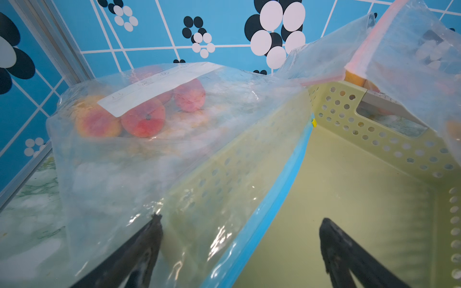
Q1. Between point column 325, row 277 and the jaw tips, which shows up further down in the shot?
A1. Point column 325, row 277

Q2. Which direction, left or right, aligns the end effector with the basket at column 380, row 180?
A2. Right

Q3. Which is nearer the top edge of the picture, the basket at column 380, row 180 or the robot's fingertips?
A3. The basket at column 380, row 180

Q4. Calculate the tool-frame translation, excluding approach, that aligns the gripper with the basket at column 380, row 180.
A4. 203 millimetres to the right, 71 millimetres down

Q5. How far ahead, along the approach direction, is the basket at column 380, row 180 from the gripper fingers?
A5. 116 millimetres

